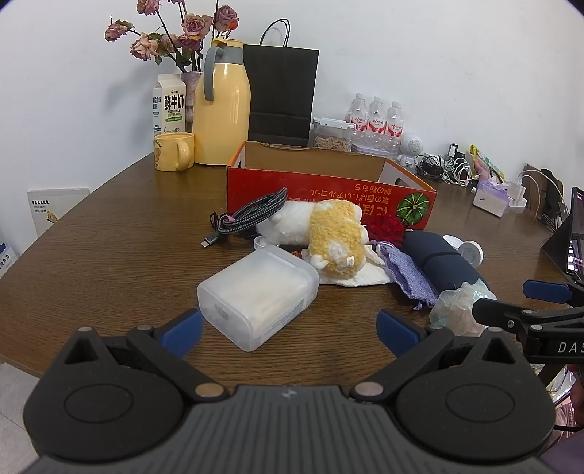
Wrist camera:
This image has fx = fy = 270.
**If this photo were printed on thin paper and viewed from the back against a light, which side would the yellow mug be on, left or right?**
Right

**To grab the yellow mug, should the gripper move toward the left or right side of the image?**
Left

